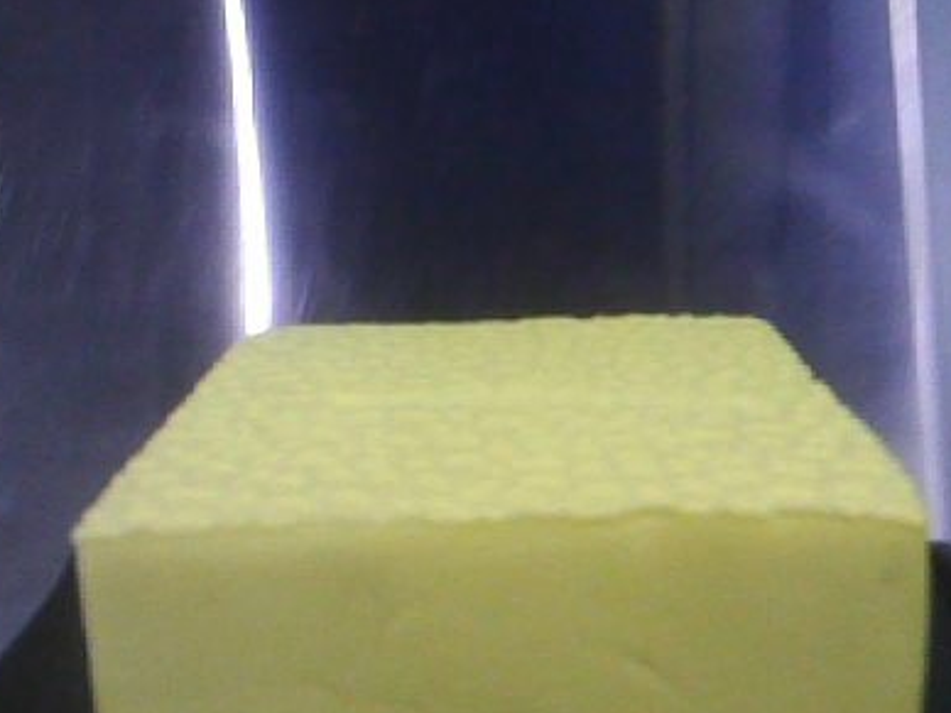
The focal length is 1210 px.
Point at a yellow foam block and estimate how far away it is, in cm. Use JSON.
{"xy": [520, 626], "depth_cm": 7.9}
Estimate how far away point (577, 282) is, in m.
0.244
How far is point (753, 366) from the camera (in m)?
0.107
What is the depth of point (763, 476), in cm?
8.4
